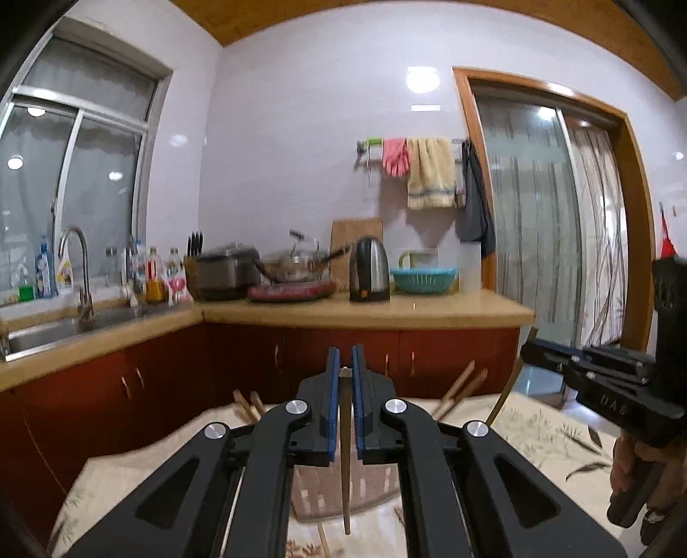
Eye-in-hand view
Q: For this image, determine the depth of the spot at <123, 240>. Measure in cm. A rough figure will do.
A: 109 cm
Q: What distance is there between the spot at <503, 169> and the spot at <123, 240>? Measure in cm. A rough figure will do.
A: 230 cm
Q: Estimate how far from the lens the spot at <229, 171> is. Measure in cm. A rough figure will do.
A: 145 cm
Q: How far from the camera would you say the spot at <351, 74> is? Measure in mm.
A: 1199 mm
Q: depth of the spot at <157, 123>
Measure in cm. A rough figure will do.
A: 106 cm
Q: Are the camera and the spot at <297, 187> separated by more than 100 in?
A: No
